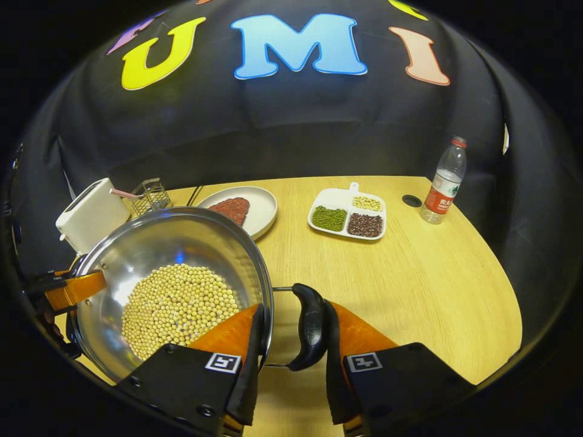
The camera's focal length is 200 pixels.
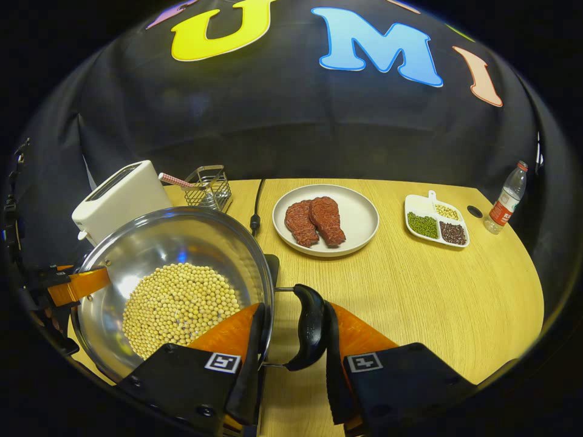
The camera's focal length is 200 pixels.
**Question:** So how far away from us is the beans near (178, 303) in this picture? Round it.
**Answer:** 18 centimetres

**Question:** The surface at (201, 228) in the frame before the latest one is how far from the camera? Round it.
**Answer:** 21 centimetres

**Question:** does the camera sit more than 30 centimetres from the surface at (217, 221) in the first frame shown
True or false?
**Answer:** false

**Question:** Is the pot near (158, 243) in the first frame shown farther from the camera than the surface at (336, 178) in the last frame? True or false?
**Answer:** false

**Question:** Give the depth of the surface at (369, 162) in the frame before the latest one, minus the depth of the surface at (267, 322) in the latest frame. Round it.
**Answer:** 44 centimetres

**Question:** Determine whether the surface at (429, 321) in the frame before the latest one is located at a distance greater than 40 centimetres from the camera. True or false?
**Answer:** false

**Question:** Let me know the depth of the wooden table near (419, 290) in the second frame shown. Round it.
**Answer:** 24 centimetres

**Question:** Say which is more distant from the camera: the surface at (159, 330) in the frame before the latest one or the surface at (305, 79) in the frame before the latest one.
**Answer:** the surface at (305, 79) in the frame before the latest one

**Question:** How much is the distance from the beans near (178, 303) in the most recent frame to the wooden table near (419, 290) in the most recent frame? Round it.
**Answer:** 34 centimetres

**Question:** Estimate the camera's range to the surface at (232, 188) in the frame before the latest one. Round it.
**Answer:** 48 centimetres

